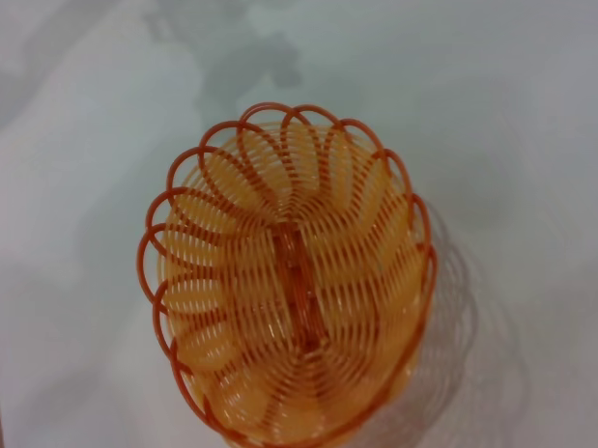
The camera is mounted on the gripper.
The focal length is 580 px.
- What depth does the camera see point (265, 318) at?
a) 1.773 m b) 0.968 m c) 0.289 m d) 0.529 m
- c
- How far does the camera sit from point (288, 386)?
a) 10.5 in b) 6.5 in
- a
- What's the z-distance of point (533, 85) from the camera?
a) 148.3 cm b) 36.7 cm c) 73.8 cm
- b
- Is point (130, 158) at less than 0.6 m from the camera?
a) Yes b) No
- a
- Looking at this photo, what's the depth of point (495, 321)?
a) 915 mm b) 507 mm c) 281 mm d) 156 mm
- c
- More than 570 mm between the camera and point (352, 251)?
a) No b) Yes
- a
